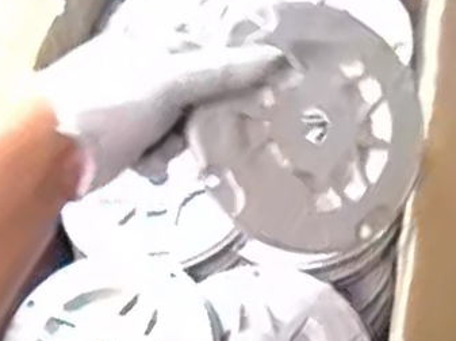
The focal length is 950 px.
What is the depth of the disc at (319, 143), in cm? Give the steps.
Opposite edges: (306, 1), (306, 255)
Real size ≈ 14.0 cm
Apparent size = 255 − 1 = 254 px
Depth = focal length × real size ÷ apparent size = 950 × 14.0 ÷ 254 = 52.4 cm
